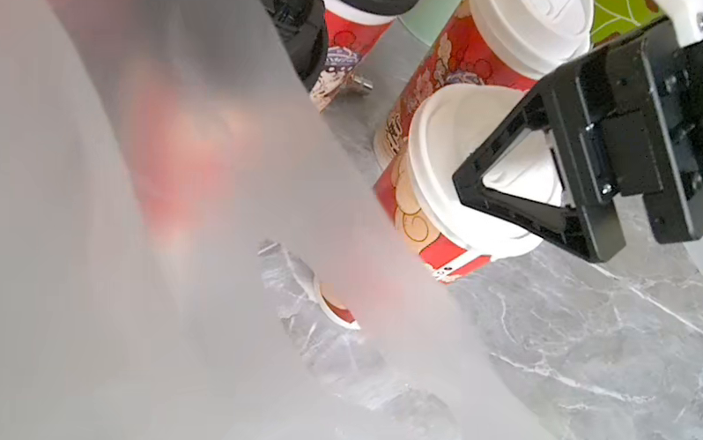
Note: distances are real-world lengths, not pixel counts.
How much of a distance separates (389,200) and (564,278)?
28.6cm

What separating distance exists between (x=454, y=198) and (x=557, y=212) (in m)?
0.07

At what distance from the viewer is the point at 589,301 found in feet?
1.81

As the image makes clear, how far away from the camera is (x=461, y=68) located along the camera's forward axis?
0.40 metres

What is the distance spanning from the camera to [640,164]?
0.642 ft

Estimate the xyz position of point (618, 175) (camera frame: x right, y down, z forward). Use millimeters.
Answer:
(92, -13, 201)

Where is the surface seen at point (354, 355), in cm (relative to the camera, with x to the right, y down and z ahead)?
(0.3, 9.1, 41.4)

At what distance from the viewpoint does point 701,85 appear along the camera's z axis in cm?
20.4

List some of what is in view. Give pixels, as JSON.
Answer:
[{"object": "transparent plastic carrier bag", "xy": [78, 295]}]

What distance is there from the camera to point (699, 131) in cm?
20.1

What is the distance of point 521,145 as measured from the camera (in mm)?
236

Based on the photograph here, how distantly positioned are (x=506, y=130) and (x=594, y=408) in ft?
1.16

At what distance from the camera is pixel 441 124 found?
0.30 metres

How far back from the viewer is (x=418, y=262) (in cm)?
33.2
